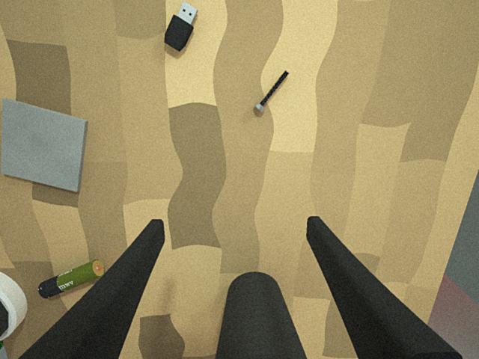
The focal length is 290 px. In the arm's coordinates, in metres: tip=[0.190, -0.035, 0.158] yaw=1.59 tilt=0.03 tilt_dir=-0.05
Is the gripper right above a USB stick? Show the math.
USB stick: pixel (180, 27)
Spot straight below the gripper: (235, 162)
Gap right in the picture ~ -0.041 m
Gap up in the picture ~ 0.113 m
Picture right, in the arm's axes = (cos(yaw), sin(yaw)) = (cos(1.59), sin(1.59)) = (-0.019, 1.000)
Picture up, in the arm's axes = (-sin(yaw), cos(yaw)) = (-1.000, -0.019)
Move = gap right * picture right + gap up * picture up = -0.041 * (-0.019, 1.000) + 0.113 * (-1.000, -0.019) = (-0.112, -0.043) m
New position = tip + move = (0.190, -0.035) + (-0.112, -0.043) = (0.078, -0.078) m
Distance to move = sqrt((-0.112)**2 + (-0.043)**2) = 0.120 m
Lined up (within 0.02 m)? 0.120 >= 0.02, so no
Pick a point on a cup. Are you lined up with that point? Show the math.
Cup: pixel (257, 321)
Spot straight below the gripper: (235, 162)
Gap right in the picture ~ 0.018 m
Gap up in the picture ~ -0.114 m
Picture right, in the arm's axes = (cos(yaw), sin(yaw)) = (cos(1.59), sin(1.59)) = (-0.019, 1.000)
Picture up, in the arm's axes = (-sin(yaw), cos(yaw)) = (-1.000, -0.019)
Move = gap right * picture right + gap up * picture up = 0.018 * (-0.019, 1.000) + (-0.114) * (-1.000, -0.019) = (0.114, 0.020) m
New position = tip + move = (0.190, -0.035) + (0.114, 0.020) = (0.304, -0.015) m
Distance to move = sqrt(0.114**2 + 0.020**2) = 0.116 m
Lined up (within 0.02 m)? 0.116 >= 0.02, so no
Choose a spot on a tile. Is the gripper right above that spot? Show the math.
Tile: pixel (43, 145)
Spot straight below the gripper: (235, 162)
Gap right in the picture ~ -0.170 m
Gap up in the picture ~ 0.019 m
Picture right, in the arm's axes = (cos(yaw), sin(yaw)) = (cos(1.59), sin(1.59)) = (-0.019, 1.000)
Picture up, in the arm's axes = (-sin(yaw), cos(yaw)) = (-1.000, -0.019)
Move = gap right * picture right + gap up * picture up = -0.170 * (-0.019, 1.000) + 0.019 * (-1.000, -0.019) = (-0.016, -0.170) m
New position = tip + move = (0.190, -0.035) + (-0.016, -0.170) = (0.174, -0.205) m
Distance to move = sqrt((-0.016)**2 + (-0.170)**2) = 0.171 m
Lined up (within 0.02 m)? 0.171 >= 0.02, so no
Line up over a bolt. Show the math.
Bolt: pixel (271, 92)
Spot straight below the gripper: (235, 162)
Gap right in the picture ~ 0.031 m
Gap up in the picture ~ 0.063 m
Picture right, in the arm's axes = (cos(yaw), sin(yaw)) = (cos(1.59), sin(1.59)) = (-0.019, 1.000)
Picture up, in the arm's axes = (-sin(yaw), cos(yaw)) = (-1.000, -0.019)
Move = gap right * picture right + gap up * picture up = 0.031 * (-0.019, 1.000) + 0.063 * (-1.000, -0.019) = (-0.064, 0.030) m
New position = tip + move = (0.190, -0.035) + (-0.064, 0.030) = (0.126, -0.005) m
Distance to move = sqrt((-0.064)**2 + 0.030**2) = 0.071 m
Already lined up (within 0.02 m)? 0.071 >= 0.02, so no
